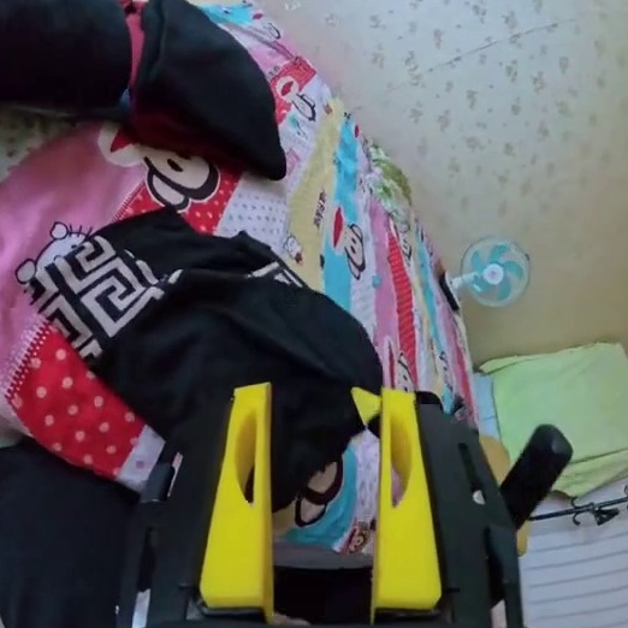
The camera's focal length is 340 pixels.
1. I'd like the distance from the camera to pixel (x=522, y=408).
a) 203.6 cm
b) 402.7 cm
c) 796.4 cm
a
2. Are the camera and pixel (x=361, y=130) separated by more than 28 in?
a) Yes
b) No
a
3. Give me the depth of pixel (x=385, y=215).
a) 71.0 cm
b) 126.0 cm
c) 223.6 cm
b
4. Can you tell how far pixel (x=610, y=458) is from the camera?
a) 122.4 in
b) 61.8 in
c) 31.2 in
b
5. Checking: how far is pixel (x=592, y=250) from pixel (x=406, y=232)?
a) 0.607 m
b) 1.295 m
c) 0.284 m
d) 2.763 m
b
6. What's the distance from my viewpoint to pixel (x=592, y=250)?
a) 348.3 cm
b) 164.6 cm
b
